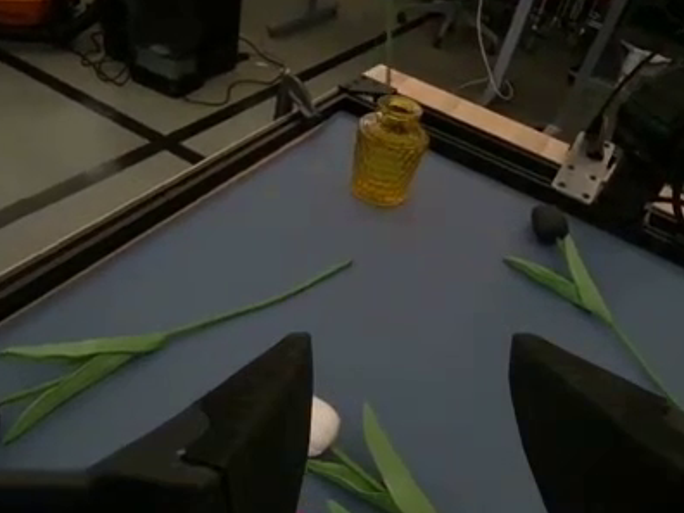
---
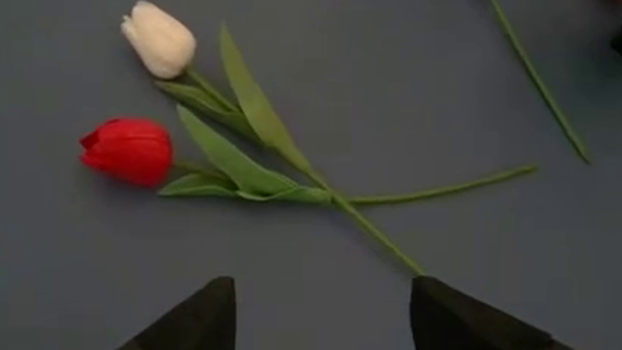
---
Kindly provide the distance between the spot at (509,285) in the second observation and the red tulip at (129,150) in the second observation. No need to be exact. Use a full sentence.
Between the spot at (509,285) in the second observation and the red tulip at (129,150) in the second observation, the distance is 251 mm.
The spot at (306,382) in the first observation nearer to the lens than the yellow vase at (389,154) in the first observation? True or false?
True.
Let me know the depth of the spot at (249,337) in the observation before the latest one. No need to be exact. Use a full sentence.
The z-distance from the camera to the spot at (249,337) in the observation before the latest one is 424 mm.
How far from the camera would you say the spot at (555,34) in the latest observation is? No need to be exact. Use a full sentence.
The camera sees the spot at (555,34) in the latest observation at a depth of 480 mm.
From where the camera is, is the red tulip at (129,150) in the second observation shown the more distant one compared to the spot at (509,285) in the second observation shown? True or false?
False.
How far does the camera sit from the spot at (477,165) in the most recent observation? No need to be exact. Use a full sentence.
The distance from the camera to the spot at (477,165) in the most recent observation is 368 mm.
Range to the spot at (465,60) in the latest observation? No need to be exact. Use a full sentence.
The distance from the camera to the spot at (465,60) in the latest observation is 419 mm.
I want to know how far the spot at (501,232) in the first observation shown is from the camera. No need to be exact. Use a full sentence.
The spot at (501,232) in the first observation shown has a depth from the camera of 588 mm.
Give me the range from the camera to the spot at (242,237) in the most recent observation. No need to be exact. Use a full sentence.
Seen from the camera, the spot at (242,237) in the most recent observation lies at a depth of 278 mm.
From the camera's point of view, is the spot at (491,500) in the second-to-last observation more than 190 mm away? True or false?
True.
